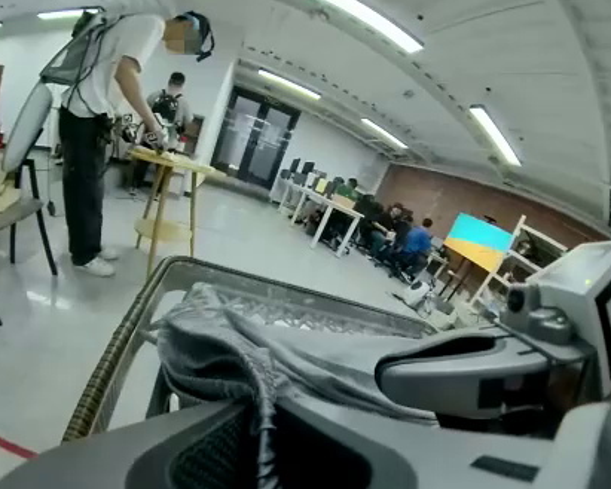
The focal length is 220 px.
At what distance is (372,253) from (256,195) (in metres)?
3.16

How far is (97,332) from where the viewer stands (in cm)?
67.0

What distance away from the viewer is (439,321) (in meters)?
2.93

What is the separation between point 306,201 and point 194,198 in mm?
3555

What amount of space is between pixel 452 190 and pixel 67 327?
6.08 meters

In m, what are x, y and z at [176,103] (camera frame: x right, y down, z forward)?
(-1.431, -1.772, 2.272)

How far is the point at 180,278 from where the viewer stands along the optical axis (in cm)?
27.7

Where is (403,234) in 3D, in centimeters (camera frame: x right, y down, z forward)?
(184.1, -22.8, 426.2)

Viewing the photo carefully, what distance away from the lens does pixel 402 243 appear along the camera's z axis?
4.26 meters

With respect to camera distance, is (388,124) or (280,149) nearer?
(388,124)

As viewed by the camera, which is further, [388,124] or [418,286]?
[388,124]

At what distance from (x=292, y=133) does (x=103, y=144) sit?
5482mm

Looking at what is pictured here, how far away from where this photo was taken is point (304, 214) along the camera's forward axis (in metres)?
4.82

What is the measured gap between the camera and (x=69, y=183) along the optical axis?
0.78 metres

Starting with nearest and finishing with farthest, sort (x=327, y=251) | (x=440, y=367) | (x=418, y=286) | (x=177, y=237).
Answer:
(x=440, y=367) → (x=177, y=237) → (x=418, y=286) → (x=327, y=251)

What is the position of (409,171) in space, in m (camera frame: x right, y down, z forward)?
(2.728, -1.938, 5.879)

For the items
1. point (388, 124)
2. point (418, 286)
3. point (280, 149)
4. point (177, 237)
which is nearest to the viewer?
point (177, 237)

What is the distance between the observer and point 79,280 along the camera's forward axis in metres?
0.85

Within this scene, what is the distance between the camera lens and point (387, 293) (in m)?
3.10

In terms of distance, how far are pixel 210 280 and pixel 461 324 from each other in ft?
11.11

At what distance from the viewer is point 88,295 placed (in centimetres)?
81.1

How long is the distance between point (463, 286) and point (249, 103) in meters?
6.28

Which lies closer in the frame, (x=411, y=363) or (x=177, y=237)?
(x=411, y=363)
